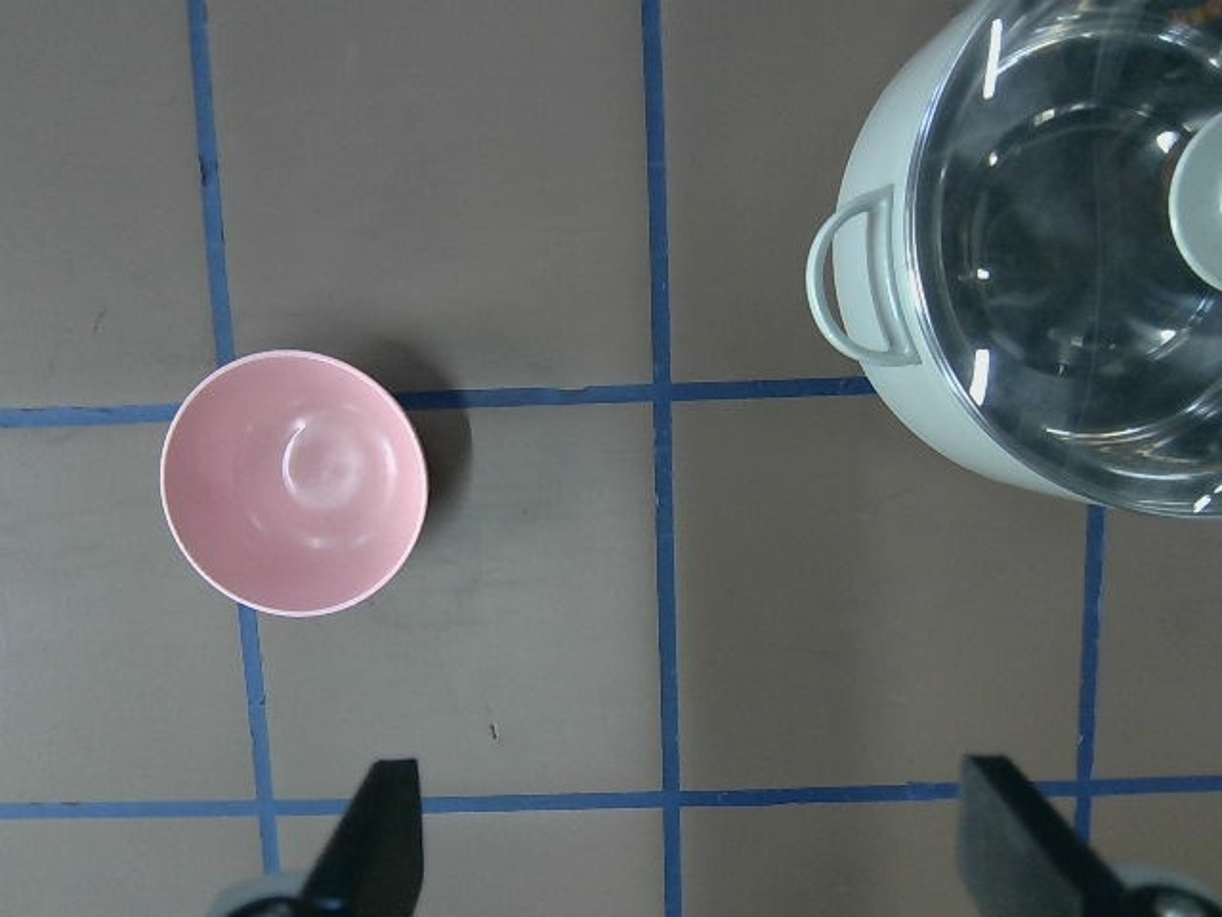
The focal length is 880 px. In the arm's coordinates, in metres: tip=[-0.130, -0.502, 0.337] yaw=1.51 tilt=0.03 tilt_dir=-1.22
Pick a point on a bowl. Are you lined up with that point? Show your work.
Bowl: pixel (294, 478)
Where the gripper would land: (654, 493)
Gap right in the picture ≈ -0.199 m
Gap up in the picture ≈ 0.011 m
Picture right, in the arm's axes = (cos(yaw), sin(yaw)) = (cos(1.51), sin(1.51)) = (0.061, 0.998)
Picture up, in the arm's axes = (-sin(yaw), cos(yaw)) = (-0.998, 0.061)
Move = gap right · picture right + gap up · picture up = -0.199 · (0.061, 0.998) + 0.011 · (-0.998, 0.061) = (-0.023, -0.198) m
New position = tip + move = (-0.130, -0.502) + (-0.023, -0.198) = (-0.153, -0.700) m
Length of the move = √((-0.023)² + (-0.198)²) = 0.199 m
Lined up (within 0.02 m)? 0.199 ≥ 0.02, so no
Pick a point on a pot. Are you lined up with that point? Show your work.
Pot: pixel (1024, 228)
Where the gripper would land: (654, 493)
Gap right in the picture ≈ 0.168 m
Gap up in the picture ≈ 0.133 m
Picture right, in the arm's axes = (cos(yaw), sin(yaw)) = (cos(1.51), sin(1.51)) = (0.061, 0.998)
Picture up, in the arm's axes = (-sin(yaw), cos(yaw)) = (-0.998, 0.061)
Move = gap right · picture right + gap up · picture up = 0.168 · (0.061, 0.998) + 0.133 · (-0.998, 0.061) = (-0.122, 0.176) m
New position = tip + move = (-0.130, -0.502) + (-0.122, 0.176) = (-0.252, -0.326) m
Length of the move = √((-0.122)² + 0.176²) = 0.214 m
Lined up (within 0.02 m)? 0.214 ≥ 0.02, so no
